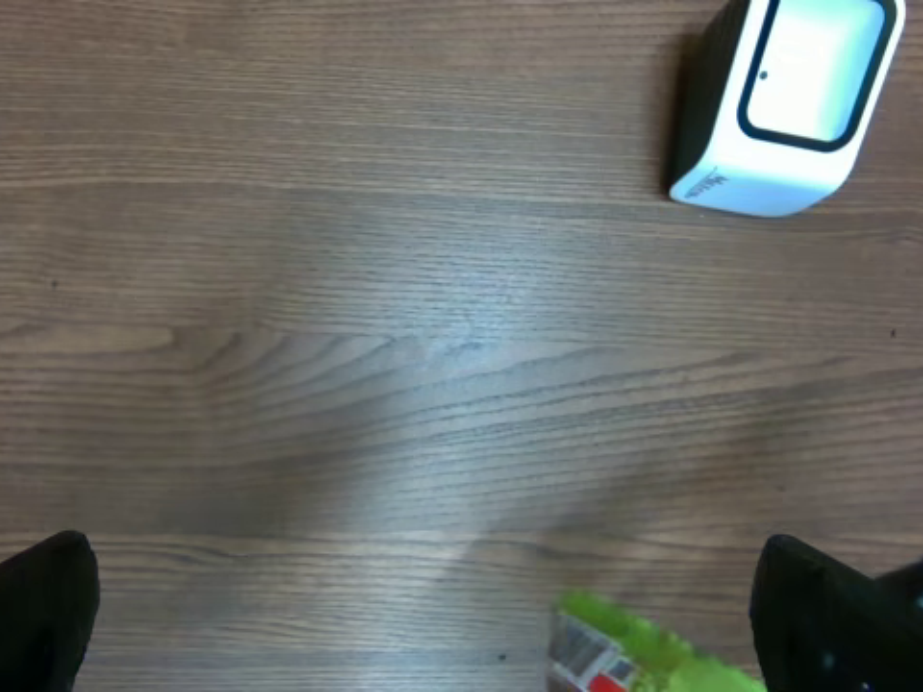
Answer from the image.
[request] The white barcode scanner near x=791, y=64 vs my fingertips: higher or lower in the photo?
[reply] higher
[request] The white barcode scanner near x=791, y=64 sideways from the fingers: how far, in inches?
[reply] 8.1 right
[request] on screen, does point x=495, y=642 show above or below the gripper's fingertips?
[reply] below
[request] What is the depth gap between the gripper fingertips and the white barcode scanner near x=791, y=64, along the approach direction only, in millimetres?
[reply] 303
